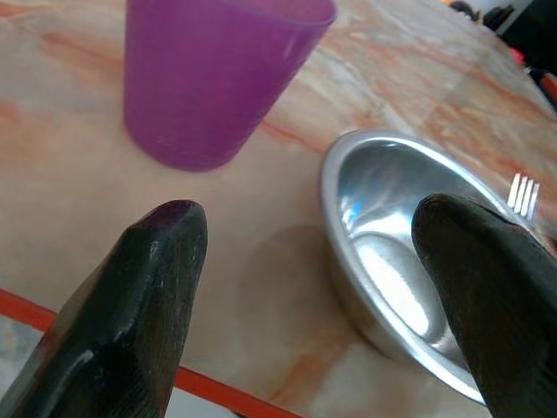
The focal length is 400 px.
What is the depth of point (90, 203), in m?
0.138
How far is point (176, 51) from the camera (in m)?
0.119
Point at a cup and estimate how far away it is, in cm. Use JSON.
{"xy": [214, 53], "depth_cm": 11.8}
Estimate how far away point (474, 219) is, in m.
0.081
